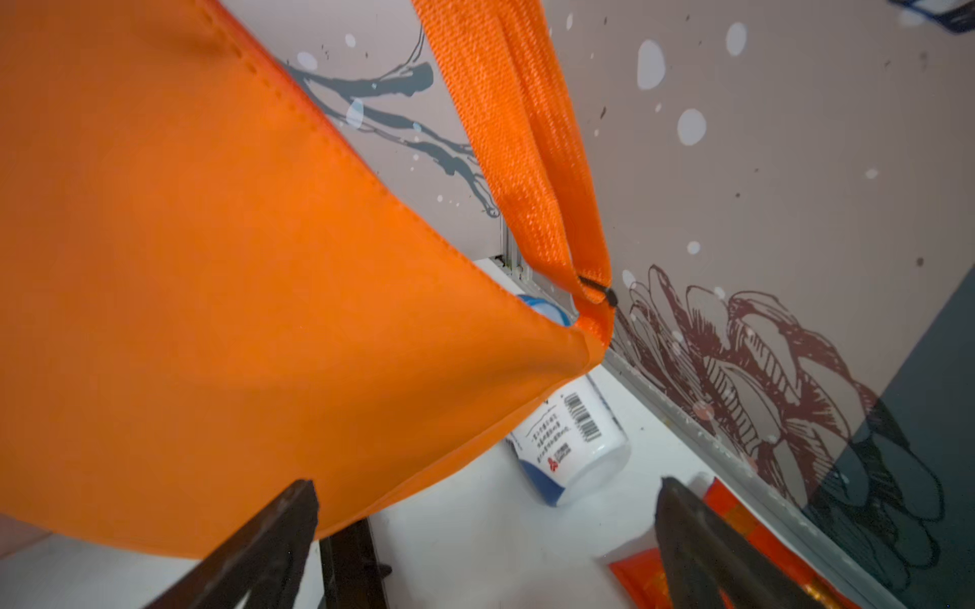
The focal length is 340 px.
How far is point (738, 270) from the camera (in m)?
0.246
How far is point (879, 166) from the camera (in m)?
0.167
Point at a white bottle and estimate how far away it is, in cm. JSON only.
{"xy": [575, 447], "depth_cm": 19.2}
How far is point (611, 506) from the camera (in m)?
0.220
